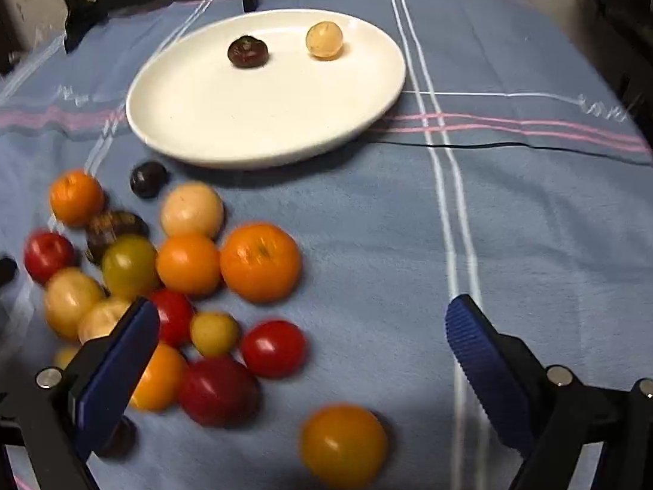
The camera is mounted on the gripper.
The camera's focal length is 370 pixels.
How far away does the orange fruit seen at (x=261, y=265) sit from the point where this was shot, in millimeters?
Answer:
192 millimeters
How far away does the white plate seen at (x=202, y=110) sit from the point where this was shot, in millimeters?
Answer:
330 millimeters
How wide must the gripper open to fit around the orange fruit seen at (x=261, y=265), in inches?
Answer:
1.8 inches
